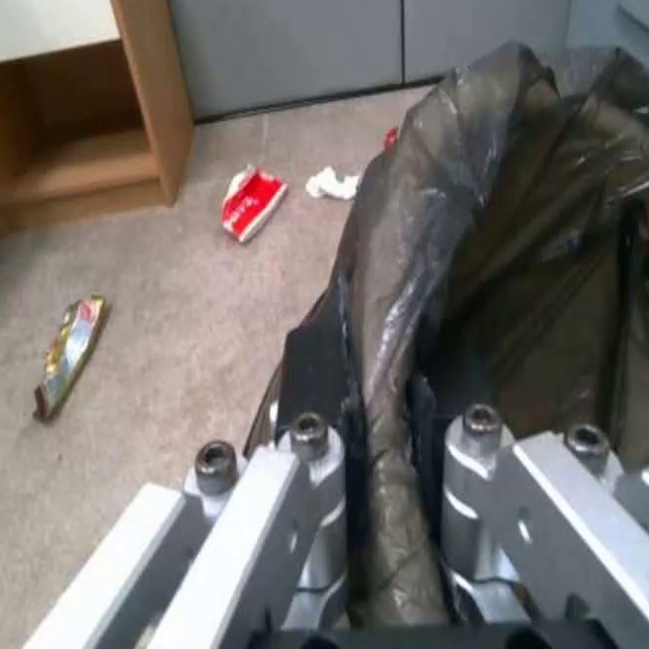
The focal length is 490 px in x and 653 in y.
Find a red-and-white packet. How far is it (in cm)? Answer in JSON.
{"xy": [254, 194], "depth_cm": 99.6}
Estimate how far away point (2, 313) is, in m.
0.91
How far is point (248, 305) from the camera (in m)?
0.84
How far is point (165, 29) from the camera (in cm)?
111.8
